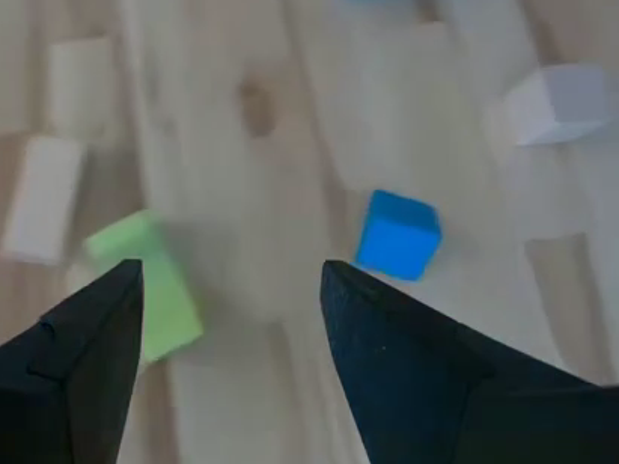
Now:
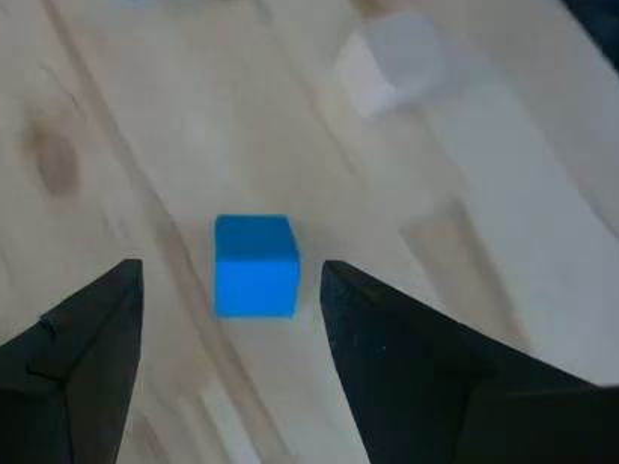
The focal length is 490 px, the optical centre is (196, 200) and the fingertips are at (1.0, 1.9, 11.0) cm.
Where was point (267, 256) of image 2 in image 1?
[413, 228]
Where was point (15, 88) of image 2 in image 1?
[242, 50]
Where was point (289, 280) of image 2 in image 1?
[425, 252]
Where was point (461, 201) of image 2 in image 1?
[586, 235]
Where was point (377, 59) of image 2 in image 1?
[549, 97]
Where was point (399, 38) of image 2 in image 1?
[575, 84]
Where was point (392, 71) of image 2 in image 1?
[561, 111]
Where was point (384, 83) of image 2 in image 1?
[551, 120]
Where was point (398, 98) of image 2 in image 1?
[559, 135]
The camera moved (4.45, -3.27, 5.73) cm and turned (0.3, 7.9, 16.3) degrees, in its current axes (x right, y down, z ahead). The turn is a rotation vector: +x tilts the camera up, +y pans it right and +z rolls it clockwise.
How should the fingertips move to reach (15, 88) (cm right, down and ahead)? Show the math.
In image 1: (242, 50)
Lens distortion: small
Without the rotation = (242, 50) rotated by (-0.3, -7.9, -16.3) degrees = (132, 55)
Parallax in x = 132 - 15 = 117 px
Pixels from centre = 132 - 196 = -64 px
Depth = (focal length * move right - pixels from centre * move ahead) / parallax = (490 * 4.45 - (-64) * 5.73) / 117 = (2180.5 - (-366.72)) / 117 = 2547.22 / 117 = 21.8 cm
Right of the camera = (x - centre x) * depth / focal length = (15 - 196) * 21.8 / 490 = -8.1 cm
Down from the camera = (y - centre y) * depth / focal length = (88 - 200) * 21.8 / 490 = -5.0 cm
Offset = (right, down, depth) - fingertips = (-8.1, -5.0, 21.8) - (1.0, 1.9, 11.0) = (-9.1, -6.9, 10.8) cm
Would closing now pinch that exact spot? no
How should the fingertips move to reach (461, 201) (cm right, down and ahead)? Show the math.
In image 1: (586, 235)
Lens distortion: small
Without the rotation = (586, 235) rotated by (-0.3, -7.9, -16.3) degrees = (482, 142)
Parallax in y = 142 - 201 = -59 px
Pixels from centre = 142 - 200 = -58 px
Depth = (focal length * move down - pixels from centre * move ahead) / parallax = (490 * (-3.27) - (-58) * 5.73) / (-59) = (-1602.3 - (-332.34)) / (-59) = -1269.96 / (-59) = 21.5 cm
Right of the camera = (x - centre x) * depth / focal length = (461 - 196) * 21.5 / 490 = 11.6 cm
Down from the camera = (y - centre y) * depth / focal length = (201 - 200) * 21.5 / 490 = 0.0 cm
Offset = (right, down, depth) - fingertips = (11.6, 0.0, 21.5) - (1.0, 1.9, 11.0) = (10.6, -1.9, 10.5) cm
Would closing now pinch that exact spot? no
